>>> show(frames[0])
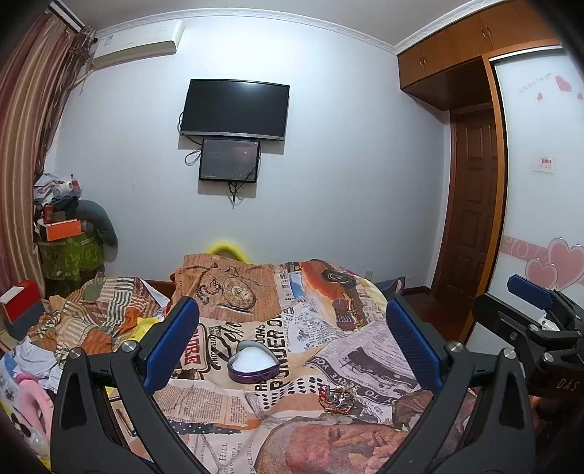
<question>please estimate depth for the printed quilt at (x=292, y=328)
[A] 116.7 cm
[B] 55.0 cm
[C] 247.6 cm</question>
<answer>[B]</answer>
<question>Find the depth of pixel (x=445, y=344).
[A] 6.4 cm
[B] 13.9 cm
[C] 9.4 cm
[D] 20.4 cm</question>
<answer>[A]</answer>
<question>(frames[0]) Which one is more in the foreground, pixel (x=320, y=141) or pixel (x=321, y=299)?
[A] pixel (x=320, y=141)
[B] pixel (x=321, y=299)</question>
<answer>[B]</answer>
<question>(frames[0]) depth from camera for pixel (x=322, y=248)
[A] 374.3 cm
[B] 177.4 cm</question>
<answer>[B]</answer>
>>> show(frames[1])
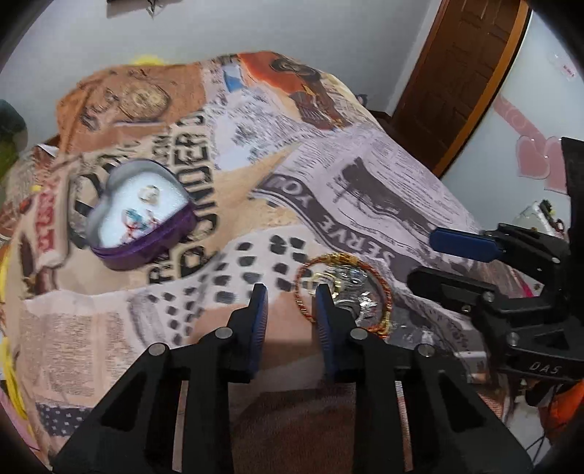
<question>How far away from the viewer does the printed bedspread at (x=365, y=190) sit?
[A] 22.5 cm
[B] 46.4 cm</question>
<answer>[A]</answer>
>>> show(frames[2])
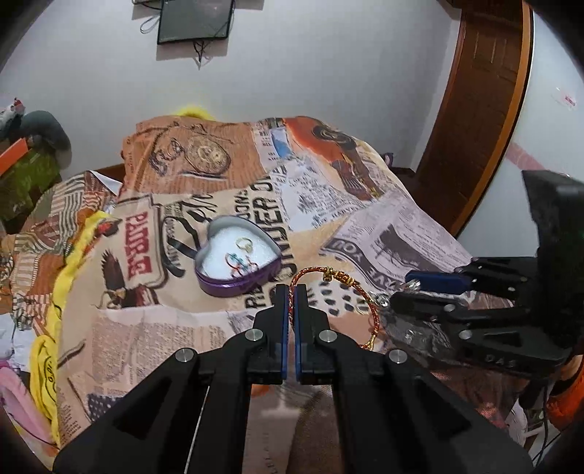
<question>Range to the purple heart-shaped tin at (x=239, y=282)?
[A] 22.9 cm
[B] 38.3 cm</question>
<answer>[A]</answer>
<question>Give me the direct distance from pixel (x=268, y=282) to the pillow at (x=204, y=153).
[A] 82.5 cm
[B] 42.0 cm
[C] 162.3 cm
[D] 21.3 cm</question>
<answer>[B]</answer>
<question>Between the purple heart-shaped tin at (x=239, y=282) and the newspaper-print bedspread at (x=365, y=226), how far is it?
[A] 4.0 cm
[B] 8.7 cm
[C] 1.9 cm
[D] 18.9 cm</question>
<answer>[D]</answer>
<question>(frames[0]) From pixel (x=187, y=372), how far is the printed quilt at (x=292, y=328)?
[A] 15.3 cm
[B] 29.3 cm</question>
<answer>[B]</answer>
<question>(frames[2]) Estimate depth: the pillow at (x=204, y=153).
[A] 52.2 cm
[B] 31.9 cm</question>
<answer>[A]</answer>
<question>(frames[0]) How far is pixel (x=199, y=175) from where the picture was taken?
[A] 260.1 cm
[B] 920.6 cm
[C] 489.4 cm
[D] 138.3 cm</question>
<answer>[D]</answer>
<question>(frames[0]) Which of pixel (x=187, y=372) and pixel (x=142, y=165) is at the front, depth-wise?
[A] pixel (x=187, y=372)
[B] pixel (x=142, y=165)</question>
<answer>[A]</answer>
